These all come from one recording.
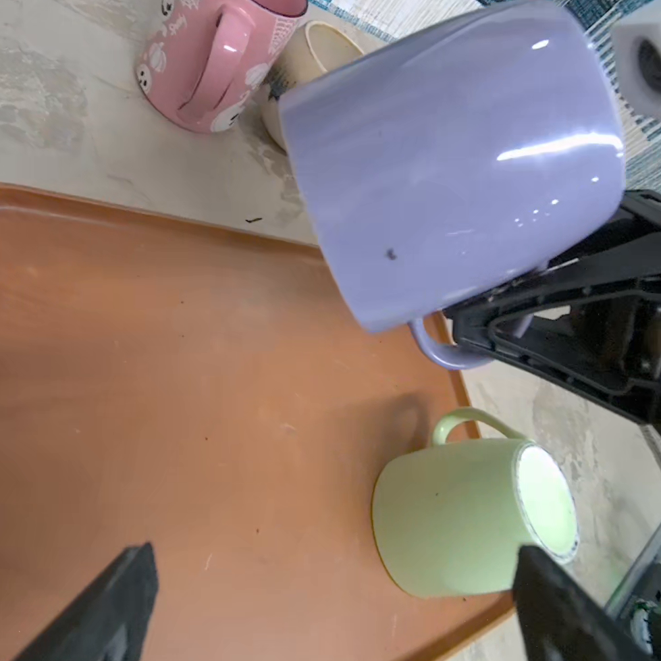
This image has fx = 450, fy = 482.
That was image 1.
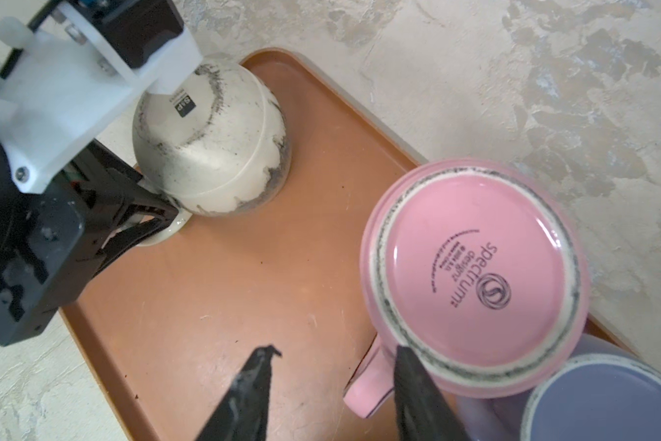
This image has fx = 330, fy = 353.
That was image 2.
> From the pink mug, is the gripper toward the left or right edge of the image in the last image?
left
